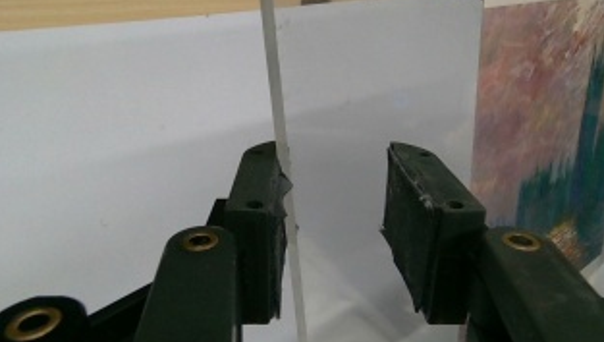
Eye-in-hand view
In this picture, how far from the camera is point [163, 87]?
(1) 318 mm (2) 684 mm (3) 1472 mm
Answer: 1
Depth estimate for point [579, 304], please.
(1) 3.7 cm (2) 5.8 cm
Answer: 2
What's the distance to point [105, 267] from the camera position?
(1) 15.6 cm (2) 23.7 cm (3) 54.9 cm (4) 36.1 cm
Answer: 2
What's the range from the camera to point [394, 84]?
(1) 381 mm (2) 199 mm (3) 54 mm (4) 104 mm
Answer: 4
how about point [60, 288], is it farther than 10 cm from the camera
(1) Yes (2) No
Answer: 1
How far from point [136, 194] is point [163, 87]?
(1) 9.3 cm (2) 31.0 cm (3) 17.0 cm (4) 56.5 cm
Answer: 1
